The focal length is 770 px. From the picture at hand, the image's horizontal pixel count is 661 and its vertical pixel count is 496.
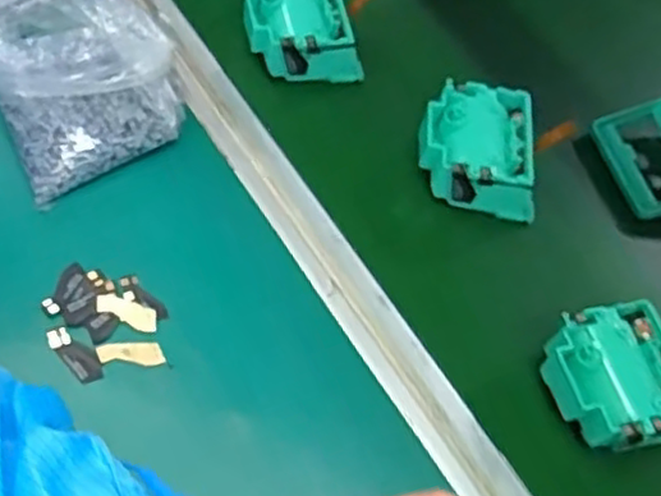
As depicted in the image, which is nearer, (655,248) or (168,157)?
(168,157)

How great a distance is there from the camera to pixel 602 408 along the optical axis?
1.436 ft

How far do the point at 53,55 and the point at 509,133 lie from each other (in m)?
0.290

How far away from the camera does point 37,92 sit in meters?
0.470

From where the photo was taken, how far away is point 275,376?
1.535 feet

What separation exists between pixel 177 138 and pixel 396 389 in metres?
0.211

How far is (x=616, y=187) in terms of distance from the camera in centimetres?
57.3

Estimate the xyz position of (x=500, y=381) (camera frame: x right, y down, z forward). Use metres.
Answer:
(0.099, 0.083, 0.489)

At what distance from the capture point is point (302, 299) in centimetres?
47.7

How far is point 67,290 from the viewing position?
42.9cm

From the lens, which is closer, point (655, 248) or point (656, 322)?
point (656, 322)

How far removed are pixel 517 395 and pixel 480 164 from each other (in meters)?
0.143

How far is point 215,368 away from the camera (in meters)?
0.477

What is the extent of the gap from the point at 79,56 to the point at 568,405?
1.134 feet

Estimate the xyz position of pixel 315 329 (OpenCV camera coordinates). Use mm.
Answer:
(-11, 50, 470)

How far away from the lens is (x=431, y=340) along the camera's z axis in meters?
0.509

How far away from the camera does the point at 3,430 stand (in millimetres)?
328

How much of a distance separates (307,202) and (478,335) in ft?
0.452

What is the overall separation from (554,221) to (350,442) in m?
0.209

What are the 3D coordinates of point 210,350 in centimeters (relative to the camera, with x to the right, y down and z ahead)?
(-7.8, 6.6, 48.1)
